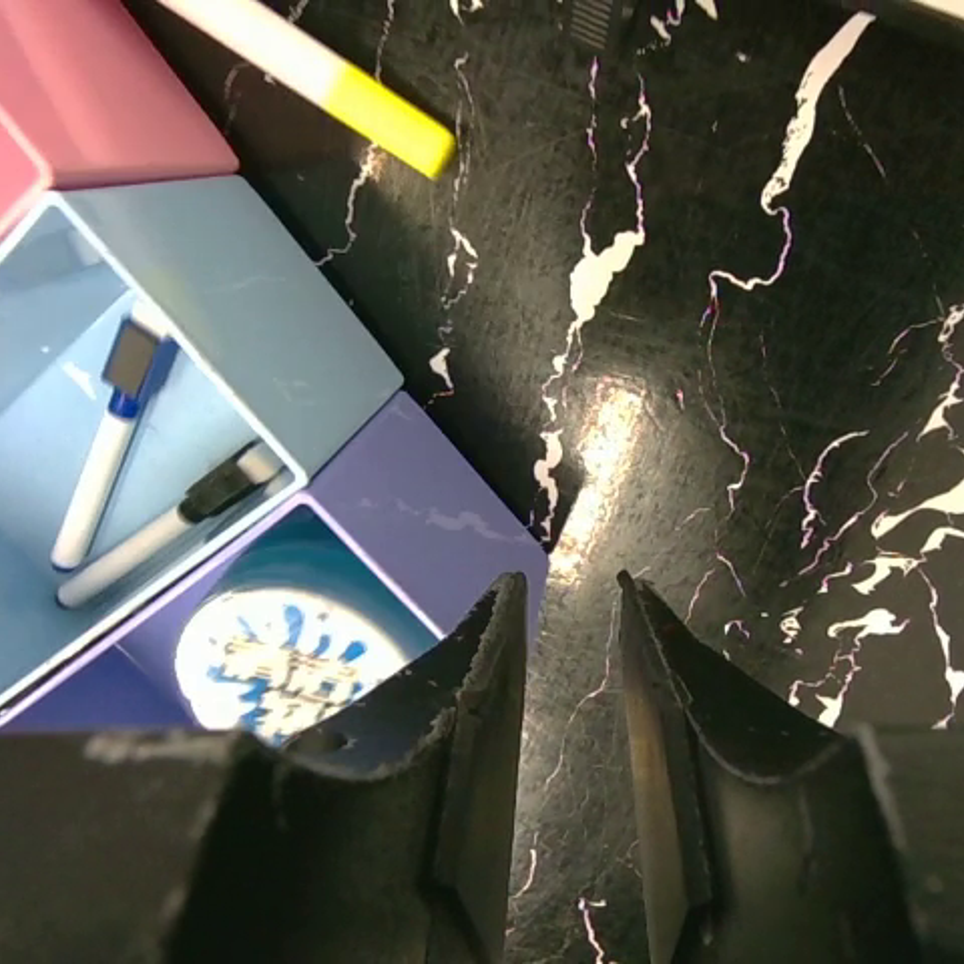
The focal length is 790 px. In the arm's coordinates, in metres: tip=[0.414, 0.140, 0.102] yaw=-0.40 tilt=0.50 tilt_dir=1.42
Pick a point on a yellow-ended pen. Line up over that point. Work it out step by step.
Yellow-ended pen: pixel (256, 31)
Spot straight below the gripper: (615, 441)
Gap right in the picture ≈ -0.087 m
Gap up in the picture ≈ 0.108 m
Picture right, in the arm's axes = (cos(yaw), sin(yaw)) = (cos(-0.40), sin(-0.40)) = (0.921, -0.389)
Picture up, in the arm's axes = (-sin(yaw), cos(yaw)) = (0.389, 0.921)
Move = gap right · picture right + gap up · picture up = -0.087 · (0.921, -0.389) + 0.108 · (0.389, 0.921) = (-0.038, 0.133) m
Target = tip + move = (0.414, 0.140) + (-0.038, 0.133) = (0.376, 0.273) m
Length of the move = √((-0.038)² + 0.133²) = 0.138 m
Lined up to begin with (within 0.02 m)? 0.138 ≥ 0.02, so no
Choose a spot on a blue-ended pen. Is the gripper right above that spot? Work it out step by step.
Blue-ended pen: pixel (139, 360)
Spot straight below the gripper: (615, 441)
Gap right in the picture ≈ -0.140 m
Gap up in the picture ≈ 0.026 m
Picture right, in the arm's axes = (cos(yaw), sin(yaw)) = (cos(-0.40), sin(-0.40)) = (0.921, -0.389)
Picture up, in the arm's axes = (-sin(yaw), cos(yaw)) = (0.389, 0.921)
Move = gap right · picture right + gap up · picture up = -0.140 · (0.921, -0.389) + 0.026 · (0.389, 0.921) = (-0.119, 0.078) m
Target = tip + move = (0.414, 0.140) + (-0.119, 0.078) = (0.295, 0.218) m
Length of the move = √((-0.119)² + 0.078²) = 0.142 m
Lined up (within 0.02 m)? 0.142 ≥ 0.02, so no
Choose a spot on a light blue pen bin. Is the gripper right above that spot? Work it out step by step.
Light blue pen bin: pixel (278, 366)
Spot straight below the gripper: (615, 441)
Gap right in the picture ≈ -0.072 m
Gap up in the picture ≈ 0.034 m
Picture right, in the arm's axes = (cos(yaw), sin(yaw)) = (cos(-0.40), sin(-0.40)) = (0.921, -0.389)
Picture up, in the arm's axes = (-sin(yaw), cos(yaw)) = (0.389, 0.921)
Move = gap right · picture right + gap up · picture up = -0.072 · (0.921, -0.389) + 0.034 · (0.389, 0.921) = (-0.053, 0.059) m
Target = tip + move = (0.414, 0.140) + (-0.053, 0.059) = (0.361, 0.199) m
Length of the move = √((-0.053)² + 0.059²) = 0.079 m
Lined up (within 0.02 m)? 0.079 ≥ 0.02, so no
